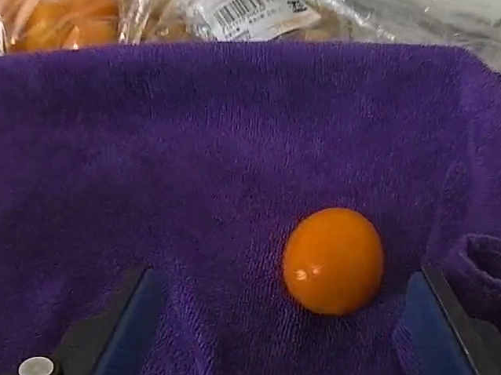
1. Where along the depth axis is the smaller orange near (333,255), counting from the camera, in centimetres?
13.9 centimeters.
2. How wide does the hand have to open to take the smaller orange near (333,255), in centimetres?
3.1 centimeters.
